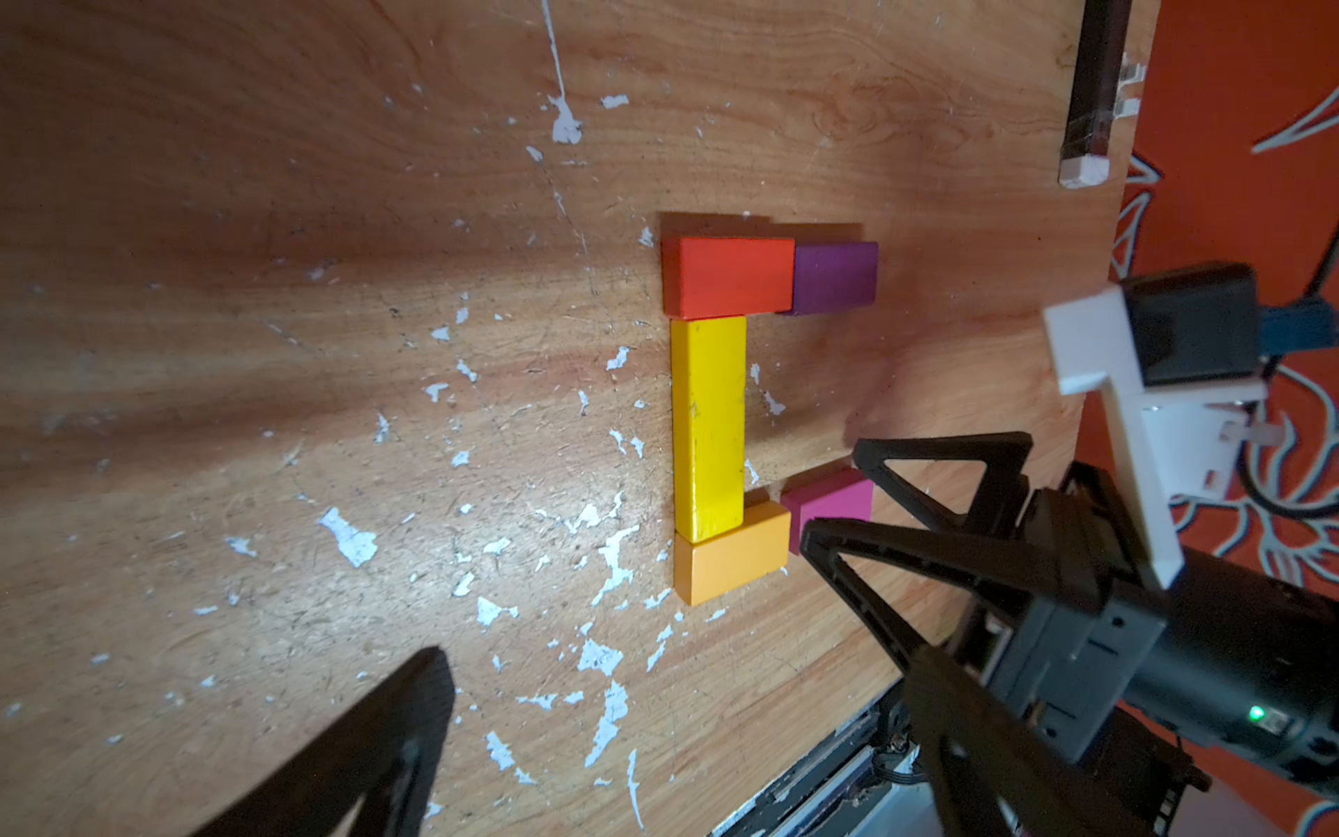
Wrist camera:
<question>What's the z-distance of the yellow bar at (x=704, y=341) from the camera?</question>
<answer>18.7 centimeters</answer>
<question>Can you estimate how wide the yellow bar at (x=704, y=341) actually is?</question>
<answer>3.1 centimeters</answer>
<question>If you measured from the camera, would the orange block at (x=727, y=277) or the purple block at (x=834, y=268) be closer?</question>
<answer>the orange block</answer>
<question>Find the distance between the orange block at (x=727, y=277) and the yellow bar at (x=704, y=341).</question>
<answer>2.5 centimeters</answer>
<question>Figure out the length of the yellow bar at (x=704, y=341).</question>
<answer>8.9 centimeters</answer>
